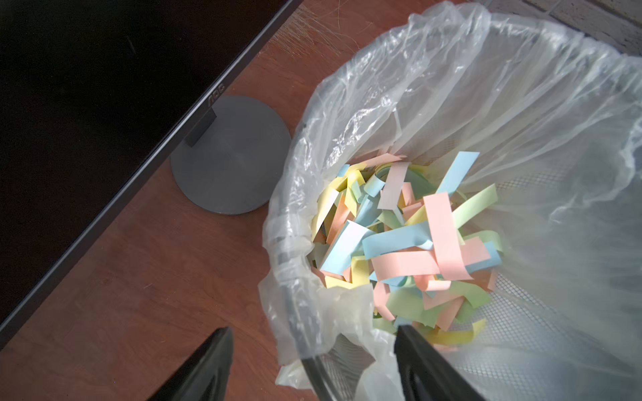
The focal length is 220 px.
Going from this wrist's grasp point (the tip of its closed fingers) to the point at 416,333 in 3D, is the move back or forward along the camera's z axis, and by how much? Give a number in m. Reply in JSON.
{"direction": "back", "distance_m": 0.017}

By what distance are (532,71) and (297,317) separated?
7.58 inches

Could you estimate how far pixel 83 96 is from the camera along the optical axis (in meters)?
0.141

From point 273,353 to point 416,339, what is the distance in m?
0.305

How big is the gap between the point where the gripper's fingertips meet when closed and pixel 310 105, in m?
0.097

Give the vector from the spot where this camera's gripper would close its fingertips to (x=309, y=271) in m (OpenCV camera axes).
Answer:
(-0.004, -0.020, 0.012)

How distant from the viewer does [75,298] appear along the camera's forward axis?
31.2cm

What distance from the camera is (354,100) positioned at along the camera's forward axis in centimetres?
13.2

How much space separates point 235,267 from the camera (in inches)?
13.24

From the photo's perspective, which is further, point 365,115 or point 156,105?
point 156,105

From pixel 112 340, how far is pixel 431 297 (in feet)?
1.352

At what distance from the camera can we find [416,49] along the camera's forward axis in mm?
127

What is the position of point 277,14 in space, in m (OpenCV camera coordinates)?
(-0.038, -0.167, 0.212)

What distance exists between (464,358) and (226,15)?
13.15 inches

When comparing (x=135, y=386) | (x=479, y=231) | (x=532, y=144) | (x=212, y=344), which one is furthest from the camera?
(x=135, y=386)

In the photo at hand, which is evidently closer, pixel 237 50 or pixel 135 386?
pixel 237 50

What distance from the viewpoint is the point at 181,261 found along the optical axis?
33.2 centimetres

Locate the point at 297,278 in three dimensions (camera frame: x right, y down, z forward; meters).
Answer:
(-0.009, 0.030, 0.096)

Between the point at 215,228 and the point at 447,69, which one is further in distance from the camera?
the point at 215,228

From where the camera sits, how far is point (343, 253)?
21.7 centimetres

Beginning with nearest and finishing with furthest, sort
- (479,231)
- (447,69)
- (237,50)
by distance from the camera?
(447,69), (237,50), (479,231)

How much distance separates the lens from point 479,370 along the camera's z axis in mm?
182

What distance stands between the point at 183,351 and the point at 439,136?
402 mm

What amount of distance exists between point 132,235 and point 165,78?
0.267 m

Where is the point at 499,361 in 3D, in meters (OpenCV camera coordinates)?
(0.143, 0.117, 0.176)

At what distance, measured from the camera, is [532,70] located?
5.47 inches

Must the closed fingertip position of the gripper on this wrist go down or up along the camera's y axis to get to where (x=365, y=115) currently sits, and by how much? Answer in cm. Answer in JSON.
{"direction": "up", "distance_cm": 10.5}
